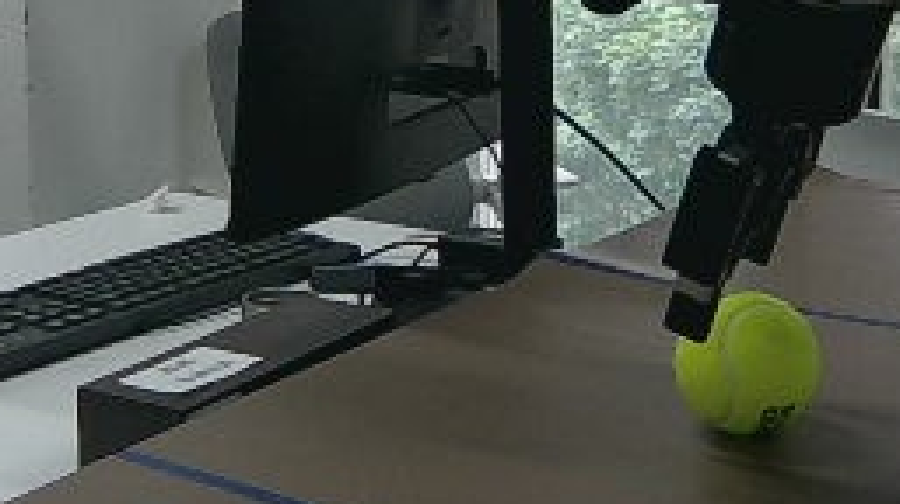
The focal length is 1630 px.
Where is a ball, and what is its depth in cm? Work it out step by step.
Location: (747, 383)
Edge pixels: (699, 415), (801, 314)
Apparent size = √((801 − 699)² + (415 − 314)²) = 144 px
True size ≈ 6.8 cm
Distance = focal length × true size / apparent size = 1630 × 6.8 / 144 = 77.0 cm
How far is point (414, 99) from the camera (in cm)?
119.6
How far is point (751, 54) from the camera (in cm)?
69.4
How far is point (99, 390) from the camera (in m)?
0.938
